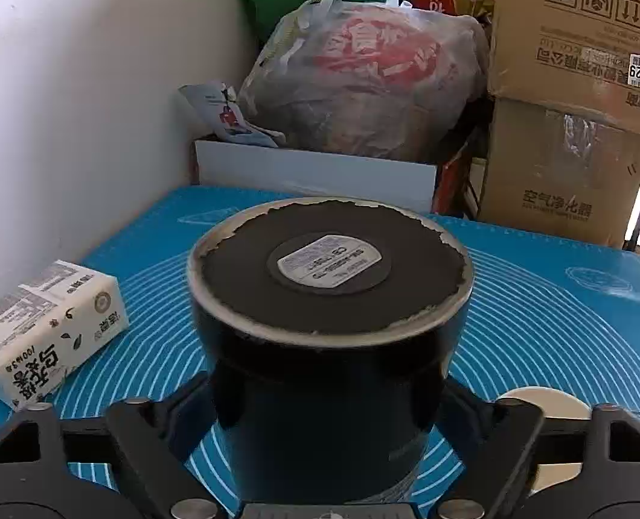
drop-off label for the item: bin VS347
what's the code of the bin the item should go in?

VS347

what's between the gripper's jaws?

a dark round container

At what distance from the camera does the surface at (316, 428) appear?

88 millimeters

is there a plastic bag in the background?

yes

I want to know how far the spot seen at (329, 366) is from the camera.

81 millimeters

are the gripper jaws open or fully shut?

open

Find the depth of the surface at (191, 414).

102 millimeters

